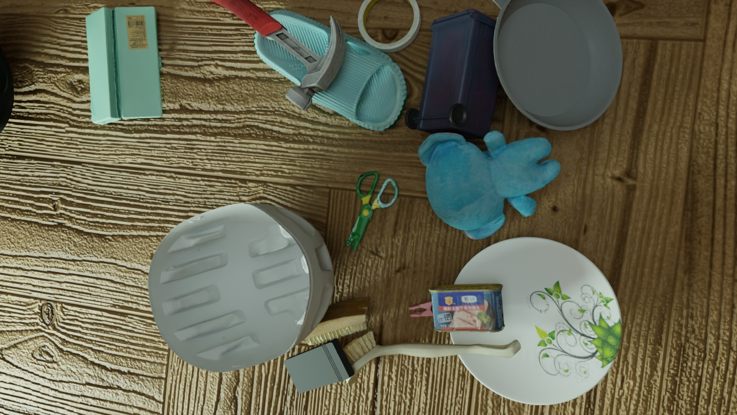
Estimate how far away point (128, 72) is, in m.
0.855
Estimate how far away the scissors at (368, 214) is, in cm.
80.8
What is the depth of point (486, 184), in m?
0.667
